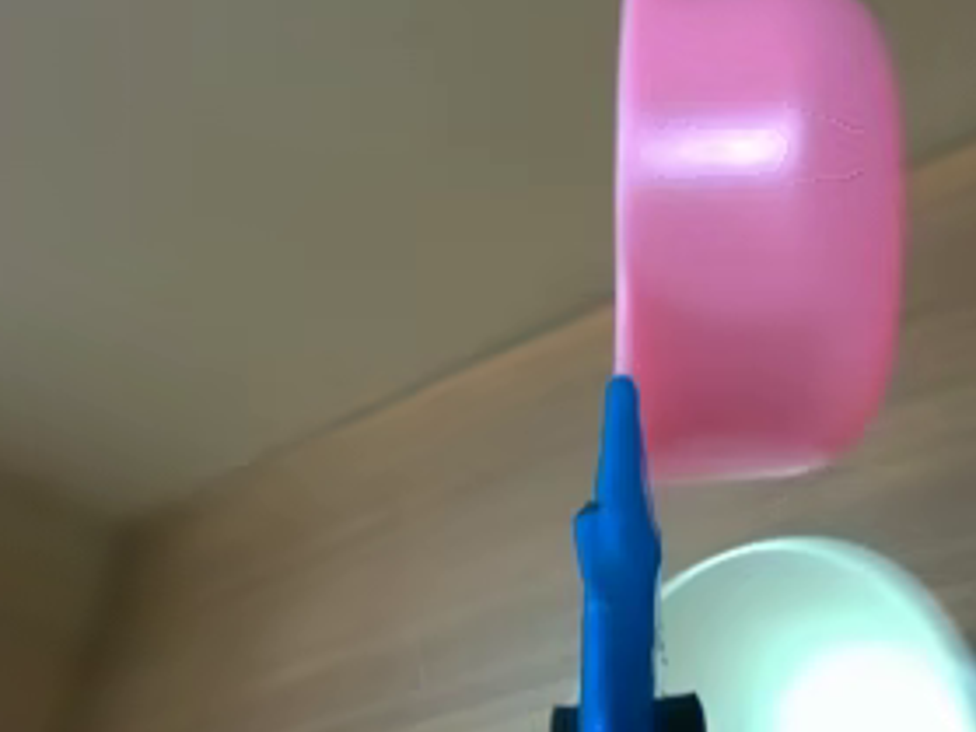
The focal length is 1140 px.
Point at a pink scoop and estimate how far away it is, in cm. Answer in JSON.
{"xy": [760, 141], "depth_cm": 12.6}
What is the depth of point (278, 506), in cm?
87.1
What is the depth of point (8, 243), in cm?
69.8
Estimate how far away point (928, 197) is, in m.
0.57
